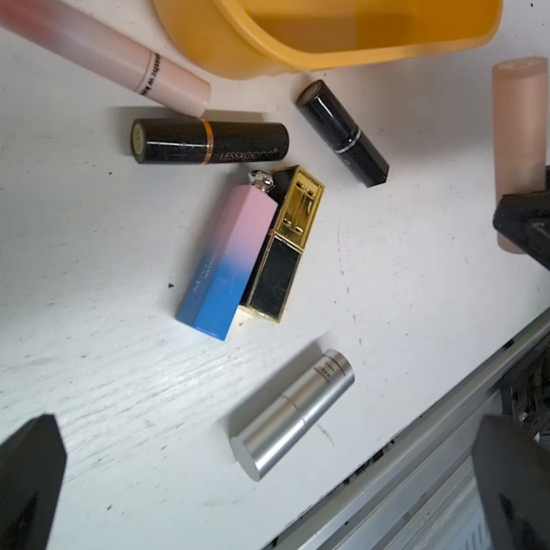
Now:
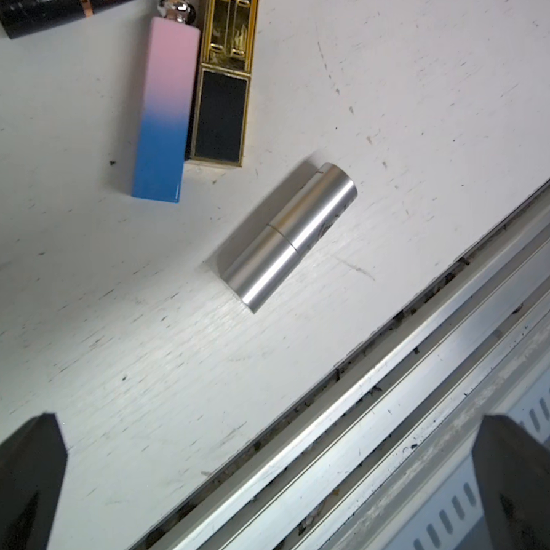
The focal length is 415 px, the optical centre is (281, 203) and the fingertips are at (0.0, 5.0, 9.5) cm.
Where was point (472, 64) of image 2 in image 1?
[427, 277]
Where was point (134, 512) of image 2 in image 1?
out of view
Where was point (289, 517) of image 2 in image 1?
out of view
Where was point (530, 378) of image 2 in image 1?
out of view
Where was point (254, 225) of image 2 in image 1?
[271, 388]
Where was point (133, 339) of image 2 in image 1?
[131, 464]
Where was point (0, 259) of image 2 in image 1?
[45, 353]
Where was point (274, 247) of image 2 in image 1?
[286, 419]
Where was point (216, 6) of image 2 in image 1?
[294, 192]
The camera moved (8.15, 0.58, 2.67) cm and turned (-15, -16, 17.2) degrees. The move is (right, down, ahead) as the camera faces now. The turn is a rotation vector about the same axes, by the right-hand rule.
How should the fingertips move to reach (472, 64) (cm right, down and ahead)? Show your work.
Match in image 1: (427, 277)
Lens distortion: small
Corrected for the turn = (427, 277) rotated by (15, 16, -17.2) degrees = (576, 98)
Disparity in x = 576 - 472 = 104 px
Pixels from centre = 576 - 281 = 295 px
Depth = (focal length × move right - pixels from centre × move ahead) / disparity = (415 × 8.15 - 295 × 2.67) / 104 = (3382.25 - 787.65) / 104 = 2594.6 / 104 = 24.9 cm
Right of the camera ≈ 11.5 cm
Down from the camera ≈ -7.8 cm
From the fingertips = (right, down, depth) - fingertips = (11.5, -7.8, 24.9) - (0.0, 5.0, 9.5) = (11.5, -12.8, 15.4) cm
Between the fingers? no
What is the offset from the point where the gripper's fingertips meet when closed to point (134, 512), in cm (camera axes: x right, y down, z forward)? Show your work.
Match in image 1: out of view, so can't triangulate
Estimated depth ≈ 18.6 cm
Right of the camera ≈ -6.6 cm
Down from the camera ≈ 13.0 cm
From the fingertips = (right, down, depth) - fingertips = (-6.6, 13.0, 18.6) - (0.0, 5.0, 9.5) = (-6.6, 8.0, 9.1) cm
Between the fingers? no
